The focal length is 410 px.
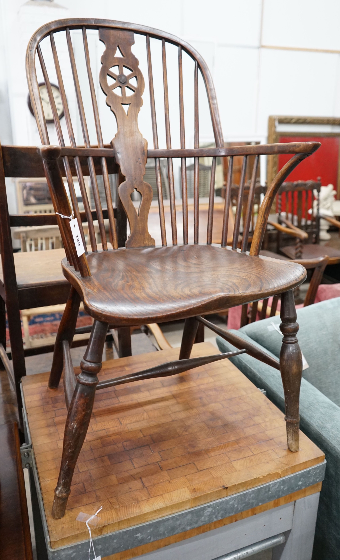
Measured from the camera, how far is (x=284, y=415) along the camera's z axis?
1.02 meters

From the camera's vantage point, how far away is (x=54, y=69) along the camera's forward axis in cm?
291

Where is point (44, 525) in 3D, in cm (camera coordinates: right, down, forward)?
(-22, 44, 72)

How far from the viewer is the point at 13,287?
3.53ft

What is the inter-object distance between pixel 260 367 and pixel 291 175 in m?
3.39

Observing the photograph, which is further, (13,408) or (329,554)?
(13,408)

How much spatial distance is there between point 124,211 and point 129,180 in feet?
0.37

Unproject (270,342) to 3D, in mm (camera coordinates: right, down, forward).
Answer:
(313, 195, 1267)

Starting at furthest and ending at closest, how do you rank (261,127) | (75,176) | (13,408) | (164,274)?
(261,127)
(75,176)
(13,408)
(164,274)

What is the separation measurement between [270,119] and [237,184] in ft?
3.29

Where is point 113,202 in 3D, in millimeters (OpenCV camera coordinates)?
(-475, -649, 3428)

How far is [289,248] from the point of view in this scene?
3.22 m

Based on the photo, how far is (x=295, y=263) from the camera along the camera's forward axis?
0.89m

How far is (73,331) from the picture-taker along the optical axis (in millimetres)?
1021

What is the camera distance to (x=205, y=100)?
3760mm

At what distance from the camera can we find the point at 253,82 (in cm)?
382

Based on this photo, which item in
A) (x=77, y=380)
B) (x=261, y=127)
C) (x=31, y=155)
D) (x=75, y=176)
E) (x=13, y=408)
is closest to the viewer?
(x=77, y=380)

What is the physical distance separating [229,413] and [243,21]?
373 cm

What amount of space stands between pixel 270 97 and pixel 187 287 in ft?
12.3

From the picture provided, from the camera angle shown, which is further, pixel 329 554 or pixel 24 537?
pixel 329 554

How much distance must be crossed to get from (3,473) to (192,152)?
917 millimetres

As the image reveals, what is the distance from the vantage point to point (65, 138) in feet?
10.1

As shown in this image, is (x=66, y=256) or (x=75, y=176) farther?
(x=75, y=176)
